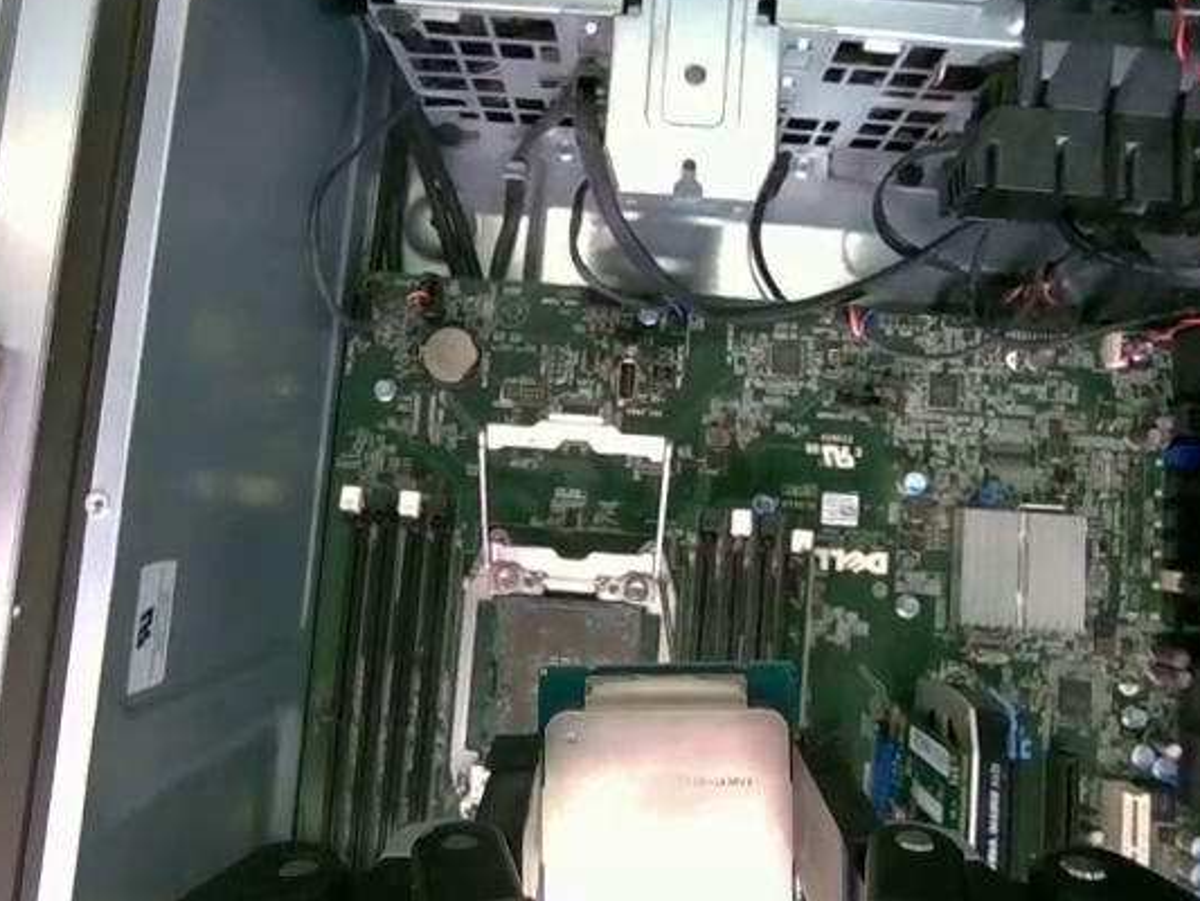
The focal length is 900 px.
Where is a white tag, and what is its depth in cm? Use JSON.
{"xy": [158, 577], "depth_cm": 21.4}
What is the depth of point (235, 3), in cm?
21.9
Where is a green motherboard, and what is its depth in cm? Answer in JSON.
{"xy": [919, 528], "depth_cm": 32.2}
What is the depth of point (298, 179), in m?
0.280
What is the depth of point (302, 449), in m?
0.304
